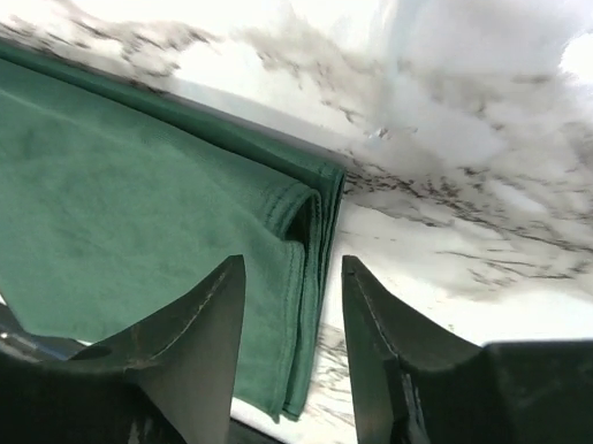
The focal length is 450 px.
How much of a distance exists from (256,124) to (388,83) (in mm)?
50

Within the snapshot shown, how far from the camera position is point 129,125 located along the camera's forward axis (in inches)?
6.35

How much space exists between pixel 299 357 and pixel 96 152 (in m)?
0.142

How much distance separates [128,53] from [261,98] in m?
0.051

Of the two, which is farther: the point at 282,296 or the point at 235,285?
the point at 282,296

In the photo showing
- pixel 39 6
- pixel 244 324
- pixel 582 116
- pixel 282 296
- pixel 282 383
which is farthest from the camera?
pixel 282 383

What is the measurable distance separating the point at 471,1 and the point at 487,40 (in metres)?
0.010

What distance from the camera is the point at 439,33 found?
107mm

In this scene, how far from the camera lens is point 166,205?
7.83 inches

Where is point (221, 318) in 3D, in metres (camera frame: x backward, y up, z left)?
(-0.104, -0.022, 0.017)

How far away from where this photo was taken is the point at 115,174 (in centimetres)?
19.7

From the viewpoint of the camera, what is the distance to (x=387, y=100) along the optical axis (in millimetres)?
126

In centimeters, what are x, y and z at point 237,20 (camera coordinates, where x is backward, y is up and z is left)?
(-12.7, 5.8, 1.7)

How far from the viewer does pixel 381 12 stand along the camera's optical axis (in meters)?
0.109

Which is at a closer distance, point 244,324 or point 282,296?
point 282,296

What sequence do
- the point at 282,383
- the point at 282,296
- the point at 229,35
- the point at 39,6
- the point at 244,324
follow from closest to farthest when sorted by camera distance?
the point at 229,35 < the point at 39,6 < the point at 282,296 < the point at 244,324 < the point at 282,383

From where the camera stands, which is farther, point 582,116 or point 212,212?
point 212,212

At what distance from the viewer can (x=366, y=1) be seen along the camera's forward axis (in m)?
0.109

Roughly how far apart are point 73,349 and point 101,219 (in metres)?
0.290

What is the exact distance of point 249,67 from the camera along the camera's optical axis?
0.137m

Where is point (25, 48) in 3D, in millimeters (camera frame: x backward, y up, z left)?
(-173, 67, 104)

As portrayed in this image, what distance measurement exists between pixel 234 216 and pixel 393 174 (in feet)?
0.227

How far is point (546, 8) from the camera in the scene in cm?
9.4
